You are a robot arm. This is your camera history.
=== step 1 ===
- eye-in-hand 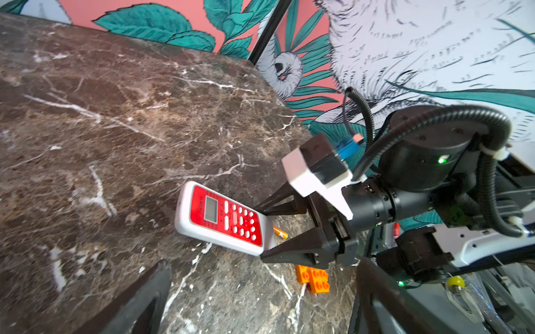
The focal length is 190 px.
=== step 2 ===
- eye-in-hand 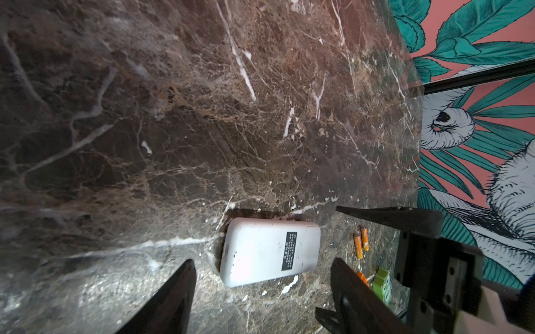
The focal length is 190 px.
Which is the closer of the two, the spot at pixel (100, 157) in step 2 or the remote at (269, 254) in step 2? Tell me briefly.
I'd say the spot at pixel (100, 157) in step 2.
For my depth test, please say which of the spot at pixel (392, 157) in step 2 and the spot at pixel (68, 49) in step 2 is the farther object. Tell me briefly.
The spot at pixel (392, 157) in step 2 is farther.
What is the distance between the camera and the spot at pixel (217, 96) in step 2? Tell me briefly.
16.7 centimeters from the camera.
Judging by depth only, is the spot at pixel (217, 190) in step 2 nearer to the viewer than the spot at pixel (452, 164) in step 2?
yes
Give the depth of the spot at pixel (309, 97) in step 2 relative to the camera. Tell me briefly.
I'd estimate 25.2 centimeters.
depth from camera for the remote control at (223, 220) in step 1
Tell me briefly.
Roughly 19.7 centimeters from the viewpoint.
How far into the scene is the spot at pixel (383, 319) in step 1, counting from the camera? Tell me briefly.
The depth is 7.9 centimeters.
